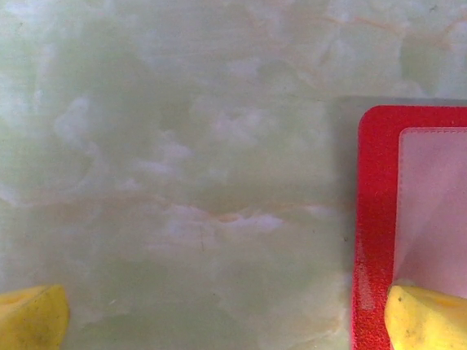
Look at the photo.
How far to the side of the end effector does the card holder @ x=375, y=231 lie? 4.3 centimeters right
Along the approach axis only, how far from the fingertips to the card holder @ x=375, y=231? About 0.6 centimeters
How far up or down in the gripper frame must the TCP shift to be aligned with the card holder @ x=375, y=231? 1.5 centimeters up
